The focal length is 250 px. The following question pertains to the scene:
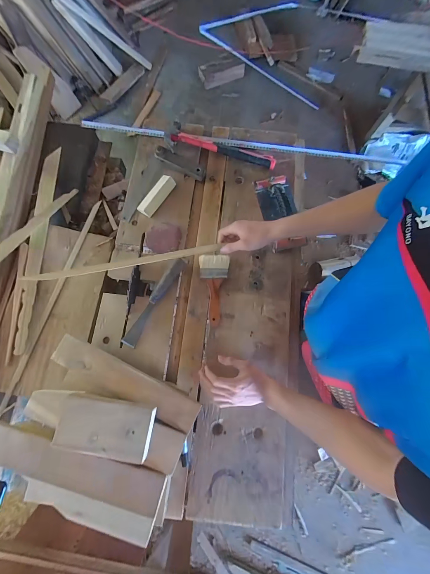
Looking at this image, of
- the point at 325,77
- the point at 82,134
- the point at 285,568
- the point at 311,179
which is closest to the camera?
the point at 82,134

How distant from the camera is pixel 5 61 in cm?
178.9

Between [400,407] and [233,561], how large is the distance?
1598mm

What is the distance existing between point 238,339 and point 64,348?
39.4 centimetres

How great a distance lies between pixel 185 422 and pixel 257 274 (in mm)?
387

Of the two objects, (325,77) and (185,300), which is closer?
(185,300)

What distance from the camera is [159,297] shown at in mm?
640

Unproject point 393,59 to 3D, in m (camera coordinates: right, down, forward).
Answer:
(0.850, -1.081, 1.193)

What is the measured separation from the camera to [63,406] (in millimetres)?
479

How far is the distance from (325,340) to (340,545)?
5.222 ft

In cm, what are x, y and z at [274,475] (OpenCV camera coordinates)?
(13.3, 42.0, 55.9)

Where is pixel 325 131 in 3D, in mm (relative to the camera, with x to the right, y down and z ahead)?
(851, -1190, 1925)

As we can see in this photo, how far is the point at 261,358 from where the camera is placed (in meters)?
0.610

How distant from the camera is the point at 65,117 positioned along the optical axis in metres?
1.933

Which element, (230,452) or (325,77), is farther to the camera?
(325,77)

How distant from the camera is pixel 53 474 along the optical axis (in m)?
0.468

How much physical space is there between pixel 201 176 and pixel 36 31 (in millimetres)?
2102

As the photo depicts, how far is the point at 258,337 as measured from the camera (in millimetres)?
624

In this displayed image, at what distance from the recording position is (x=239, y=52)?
1.924 metres

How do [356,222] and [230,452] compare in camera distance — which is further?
[230,452]

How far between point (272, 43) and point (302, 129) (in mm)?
785

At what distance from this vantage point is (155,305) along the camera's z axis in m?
0.647

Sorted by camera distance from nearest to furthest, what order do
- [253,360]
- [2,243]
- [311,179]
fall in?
[253,360]
[2,243]
[311,179]
